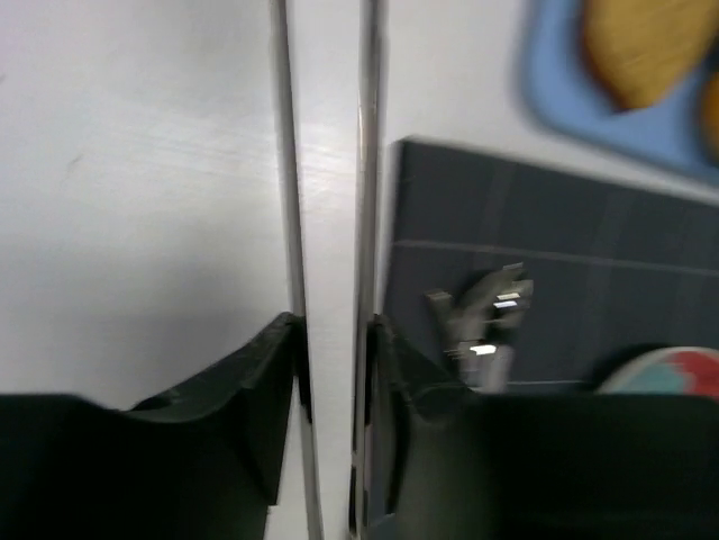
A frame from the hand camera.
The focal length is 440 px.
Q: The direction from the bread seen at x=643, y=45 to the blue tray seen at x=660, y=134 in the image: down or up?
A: down
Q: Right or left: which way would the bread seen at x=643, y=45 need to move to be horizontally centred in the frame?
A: left
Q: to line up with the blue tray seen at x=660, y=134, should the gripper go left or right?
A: right
